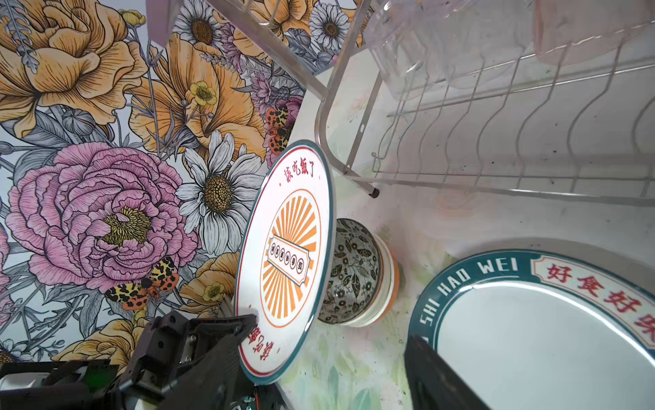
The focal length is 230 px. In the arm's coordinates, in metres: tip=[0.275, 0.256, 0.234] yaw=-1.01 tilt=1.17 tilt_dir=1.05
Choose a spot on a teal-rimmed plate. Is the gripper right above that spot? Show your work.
Teal-rimmed plate: pixel (285, 261)
Where the gripper would land: (485, 345)
Offset right in the image ≈ -0.105 m
Offset up in the image ≈ 0.070 m
Image right, in the arm's axes = (cos(yaw), sin(yaw)) = (cos(-1.01), sin(-1.01)) = (0.532, -0.847)
Image up, in the arm's axes = (-sin(yaw), cos(yaw)) = (0.847, 0.532)
Move = offset right × image right + offset up × image up = -0.105 × (0.532, -0.847) + 0.070 × (0.847, 0.532) = (0.003, 0.126) m
Target = tip + move = (0.275, 0.256) + (0.003, 0.126) = (0.278, 0.382) m
Distance to move = √(0.003² + 0.126²) = 0.126 m
Lined up (within 0.02 m)? 0.126 ≥ 0.02, so no
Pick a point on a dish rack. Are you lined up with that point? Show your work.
Dish rack: pixel (549, 131)
Where the gripper would land: (485, 345)
Offset right in the image ≈ 0.114 m
Offset up in the image ≈ 0.187 m
Image right, in the arm's axes = (cos(yaw), sin(yaw)) = (cos(-1.01), sin(-1.01)) = (0.532, -0.847)
Image up, in the arm's axes = (-sin(yaw), cos(yaw)) = (0.847, 0.532)
Move = offset right × image right + offset up × image up = 0.114 × (0.532, -0.847) + 0.187 × (0.847, 0.532) = (0.219, 0.003) m
Target = tip + move = (0.275, 0.256) + (0.219, 0.003) = (0.494, 0.259) m
Distance to move = √(0.219² + 0.003²) = 0.219 m
Lined up (within 0.02 m)? 0.219 ≥ 0.02, so no
